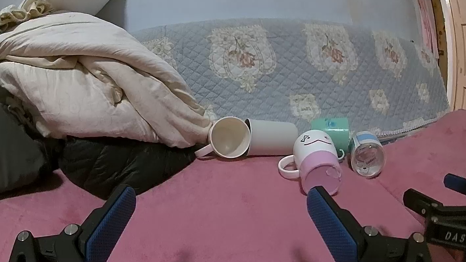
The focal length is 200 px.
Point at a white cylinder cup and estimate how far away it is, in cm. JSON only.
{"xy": [273, 136], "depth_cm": 40.7}
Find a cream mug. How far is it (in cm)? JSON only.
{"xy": [230, 138], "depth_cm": 41.4}
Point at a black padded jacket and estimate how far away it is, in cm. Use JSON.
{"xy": [116, 161], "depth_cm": 27.9}
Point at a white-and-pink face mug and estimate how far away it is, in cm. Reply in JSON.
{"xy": [316, 161], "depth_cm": 25.9}
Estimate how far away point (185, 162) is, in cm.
38.3
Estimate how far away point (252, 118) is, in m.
0.542
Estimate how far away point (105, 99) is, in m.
0.276
